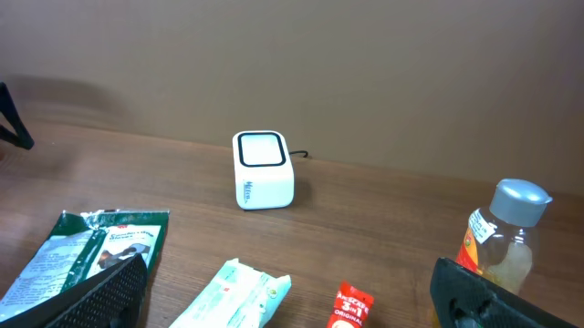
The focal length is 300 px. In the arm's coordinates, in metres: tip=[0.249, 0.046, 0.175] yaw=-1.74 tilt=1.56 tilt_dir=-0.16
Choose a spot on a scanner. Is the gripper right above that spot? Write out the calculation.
Scanner: pixel (263, 170)
Spot straight below the gripper: below the image
Offset right in the image ≈ -0.036 m
Offset up in the image ≈ 0.327 m
Image right, in the arm's axes = (cos(yaw), sin(yaw)) = (cos(-1.74), sin(-1.74)) = (-0.168, -0.986)
Image up, in the arm's axes = (-sin(yaw), cos(yaw)) = (0.986, -0.168)
Move = offset right × image right + offset up × image up = -0.036 × (-0.168, -0.986) + 0.327 × (0.986, -0.168) = (0.328, -0.019) m
Target = tip + move = (0.249, 0.046) + (0.328, -0.019) = (0.577, 0.027) m
Length of the move = √(0.328² + (-0.019)²) = 0.329 m
Lined up (within 0.02 m)? 0.329 ≥ 0.02, so no
